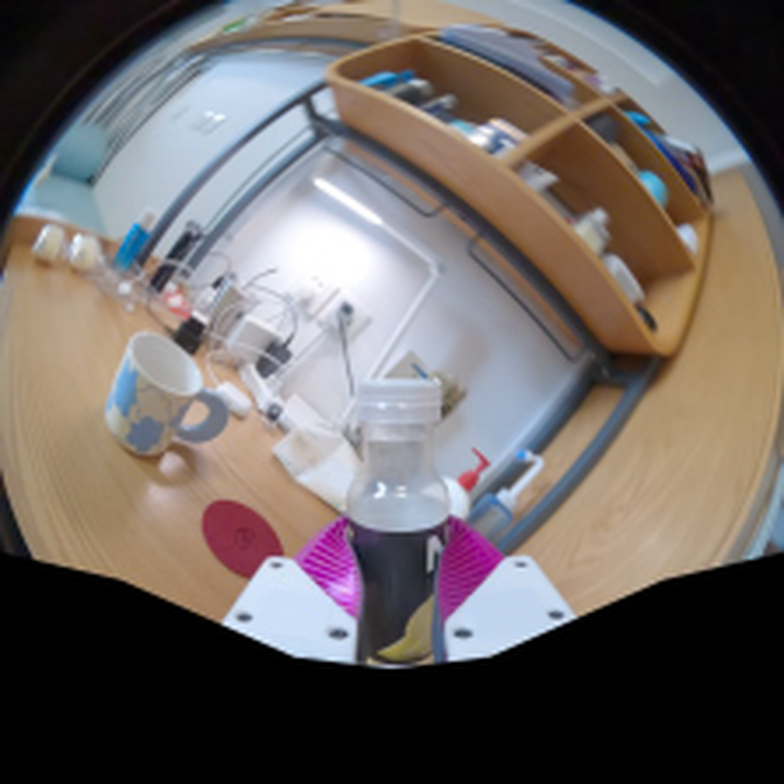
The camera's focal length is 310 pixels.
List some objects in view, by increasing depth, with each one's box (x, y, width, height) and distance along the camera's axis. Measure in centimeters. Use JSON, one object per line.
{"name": "white floral mug", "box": [105, 332, 123, 123], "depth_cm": 23.2}
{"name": "red round coaster", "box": [203, 500, 81, 78], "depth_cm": 23.2}
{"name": "white power adapter", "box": [217, 382, 35, 38], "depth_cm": 39.9}
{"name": "white tissue", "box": [273, 424, 87, 87], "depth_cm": 41.1}
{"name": "white power adapter", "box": [224, 315, 60, 49], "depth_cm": 49.9}

